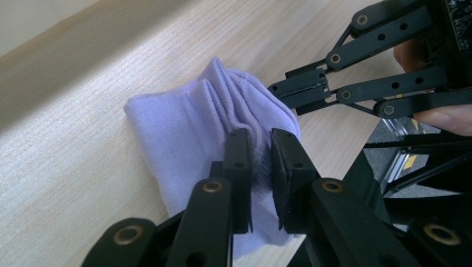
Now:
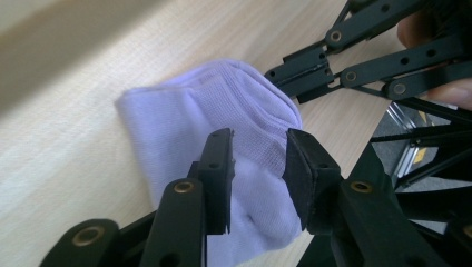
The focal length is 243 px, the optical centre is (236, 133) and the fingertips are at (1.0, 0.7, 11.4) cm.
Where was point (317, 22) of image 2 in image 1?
[319, 36]
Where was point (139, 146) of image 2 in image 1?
[145, 147]
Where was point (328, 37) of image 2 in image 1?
[329, 58]
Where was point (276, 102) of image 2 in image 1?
[277, 111]
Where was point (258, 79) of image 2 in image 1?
[261, 90]
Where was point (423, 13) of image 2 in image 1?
[416, 42]
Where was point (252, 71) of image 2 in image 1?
[255, 82]
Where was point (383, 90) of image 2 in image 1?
[374, 109]
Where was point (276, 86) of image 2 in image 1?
[277, 97]
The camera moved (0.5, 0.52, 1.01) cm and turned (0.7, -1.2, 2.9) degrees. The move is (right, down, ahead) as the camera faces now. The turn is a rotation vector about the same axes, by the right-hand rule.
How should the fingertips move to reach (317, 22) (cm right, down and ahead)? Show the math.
In image 1: (319, 36)
Lens distortion: small
Corrected for the turn = (319, 36) rotated by (-0.7, 1.2, -2.9) degrees = (319, 35)
Shift in y = 35 − 22 = 13 px
Pixels from centre = 35 − 133 = -98 px
Depth = (focal length × move down − pixels from centre × move ahead) ÷ shift = (243 × 0.52 − (-98) × 1.01) ÷ 13 = (126.36 − (-98.98)) ÷ 13 = 225.34 ÷ 13 = 17.3 cm
Right of the camera ≈ 5.9 cm
Down from the camera ≈ -8.0 cm
From the fingertips = (right, down, depth) − fingertips = (5.9, -8.0, 17.3) − (1.0, 0.7, 11.4) = (4.9, -8.7, 5.9) cm
Between the fingers? no
